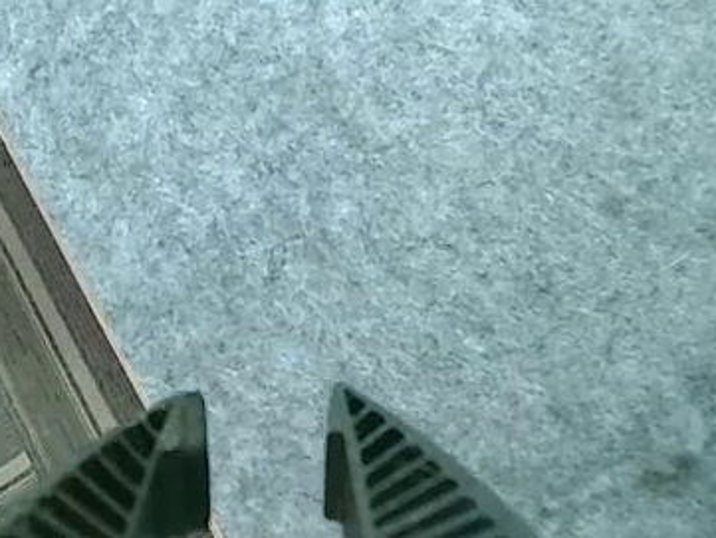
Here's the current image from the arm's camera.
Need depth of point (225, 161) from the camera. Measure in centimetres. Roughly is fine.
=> Maybe 29 cm.
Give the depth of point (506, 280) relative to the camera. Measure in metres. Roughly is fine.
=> Roughly 0.26 m.
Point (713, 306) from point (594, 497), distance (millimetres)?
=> It's about 60 mm.
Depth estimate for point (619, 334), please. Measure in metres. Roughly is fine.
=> Somewhere near 0.26 m.
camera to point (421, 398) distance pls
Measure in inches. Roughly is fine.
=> 10 in or so.
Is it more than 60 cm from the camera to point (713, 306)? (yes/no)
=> No.
